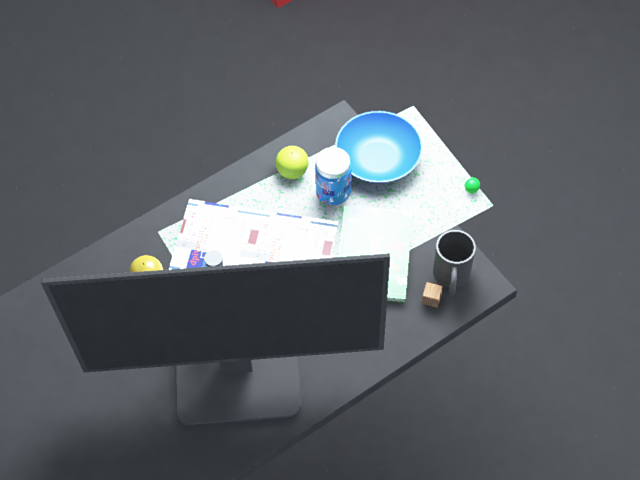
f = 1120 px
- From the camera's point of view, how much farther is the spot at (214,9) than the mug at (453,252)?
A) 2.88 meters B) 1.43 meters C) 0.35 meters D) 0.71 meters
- B)
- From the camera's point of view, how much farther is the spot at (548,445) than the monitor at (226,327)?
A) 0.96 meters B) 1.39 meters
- A)
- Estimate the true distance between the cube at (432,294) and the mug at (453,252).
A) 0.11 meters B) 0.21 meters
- A)
